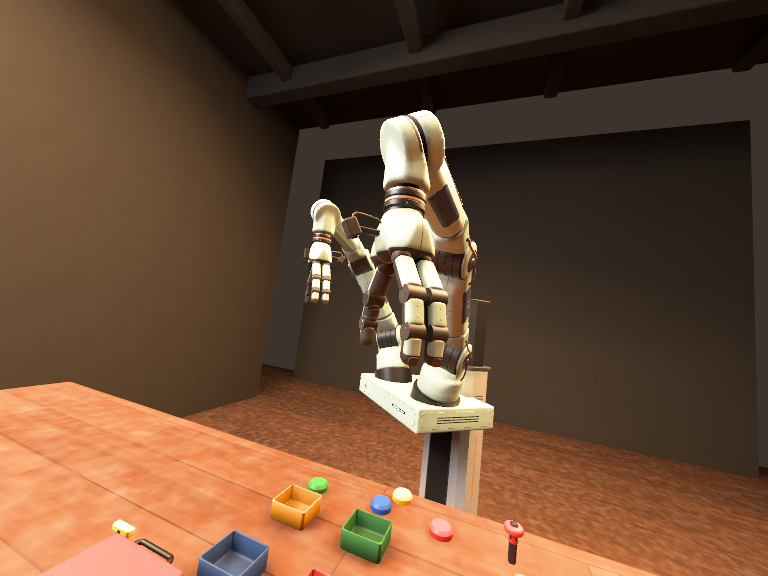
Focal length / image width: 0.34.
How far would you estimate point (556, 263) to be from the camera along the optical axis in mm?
3873

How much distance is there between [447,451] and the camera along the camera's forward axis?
1175 mm

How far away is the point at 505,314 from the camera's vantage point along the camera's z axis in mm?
3994

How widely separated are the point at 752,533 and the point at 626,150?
3.984 metres

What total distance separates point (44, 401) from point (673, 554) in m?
3.125

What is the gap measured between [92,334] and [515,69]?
442.0 centimetres

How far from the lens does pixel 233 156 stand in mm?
3154

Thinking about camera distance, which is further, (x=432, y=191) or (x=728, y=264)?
(x=728, y=264)

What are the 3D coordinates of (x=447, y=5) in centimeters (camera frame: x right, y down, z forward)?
(53.6, -238.3, 243.6)

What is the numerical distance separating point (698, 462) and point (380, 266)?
4.770 meters

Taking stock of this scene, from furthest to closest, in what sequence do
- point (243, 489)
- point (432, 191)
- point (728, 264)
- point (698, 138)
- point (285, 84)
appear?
point (698, 138) > point (728, 264) > point (285, 84) > point (243, 489) > point (432, 191)

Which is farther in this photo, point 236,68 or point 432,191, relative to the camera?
point 236,68

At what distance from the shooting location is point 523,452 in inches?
115.96

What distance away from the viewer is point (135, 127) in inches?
90.33

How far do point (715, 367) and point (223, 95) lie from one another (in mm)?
6063

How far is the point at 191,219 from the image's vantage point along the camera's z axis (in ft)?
9.084

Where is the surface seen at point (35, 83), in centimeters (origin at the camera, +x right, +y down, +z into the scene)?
(-216.2, -126.8, 179.1)

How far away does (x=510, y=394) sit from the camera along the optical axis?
150.93 inches

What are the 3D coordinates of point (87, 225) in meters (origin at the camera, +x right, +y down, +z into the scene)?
(-2.122, -0.447, 2.067)

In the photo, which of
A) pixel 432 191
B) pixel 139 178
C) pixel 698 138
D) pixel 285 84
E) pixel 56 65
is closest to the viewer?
pixel 432 191

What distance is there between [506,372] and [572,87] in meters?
3.393

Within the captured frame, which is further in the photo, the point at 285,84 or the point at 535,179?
the point at 535,179

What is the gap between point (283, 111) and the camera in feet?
12.525
